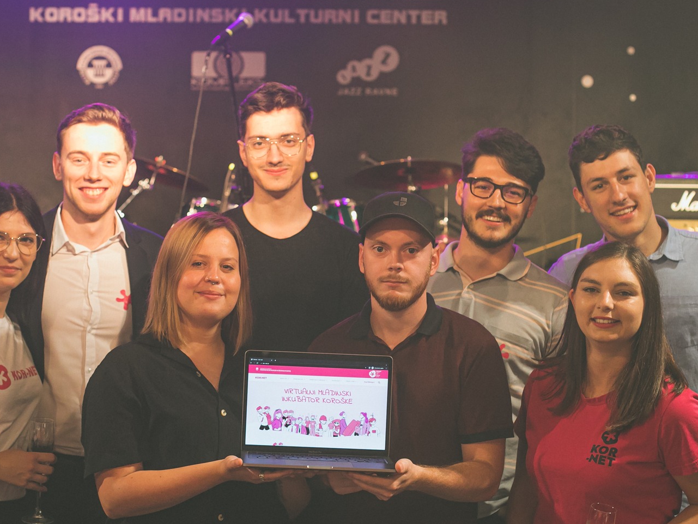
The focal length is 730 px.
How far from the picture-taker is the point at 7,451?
2171 millimetres

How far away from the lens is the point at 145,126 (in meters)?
6.26

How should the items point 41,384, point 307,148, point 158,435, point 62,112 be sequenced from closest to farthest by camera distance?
point 158,435, point 41,384, point 307,148, point 62,112

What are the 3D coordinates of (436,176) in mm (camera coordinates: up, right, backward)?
(642, 658, -5574)

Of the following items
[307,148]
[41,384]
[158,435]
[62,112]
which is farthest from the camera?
[62,112]

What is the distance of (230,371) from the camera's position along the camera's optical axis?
6.53ft

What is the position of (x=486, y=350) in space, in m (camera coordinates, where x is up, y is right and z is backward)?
(-0.25, 0.38, -2.03)

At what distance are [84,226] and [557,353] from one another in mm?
1724

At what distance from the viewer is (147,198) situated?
246 inches

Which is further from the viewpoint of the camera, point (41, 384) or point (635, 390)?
point (41, 384)

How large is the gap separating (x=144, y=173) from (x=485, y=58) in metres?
3.01

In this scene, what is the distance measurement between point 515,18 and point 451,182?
5.19 ft

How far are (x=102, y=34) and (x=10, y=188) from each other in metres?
4.34

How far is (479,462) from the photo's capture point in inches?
76.0

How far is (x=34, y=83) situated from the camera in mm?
6232

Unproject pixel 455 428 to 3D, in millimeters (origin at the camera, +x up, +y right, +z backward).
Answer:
(-456, 290, -1992)

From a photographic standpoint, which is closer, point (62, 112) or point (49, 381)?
point (49, 381)

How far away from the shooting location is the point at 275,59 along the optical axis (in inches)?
246

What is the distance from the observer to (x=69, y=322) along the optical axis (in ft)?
8.30

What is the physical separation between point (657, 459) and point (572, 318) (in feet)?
1.43

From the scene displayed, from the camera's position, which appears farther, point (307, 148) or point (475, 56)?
point (475, 56)

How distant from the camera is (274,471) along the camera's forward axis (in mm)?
1758

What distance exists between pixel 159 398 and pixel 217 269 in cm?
38
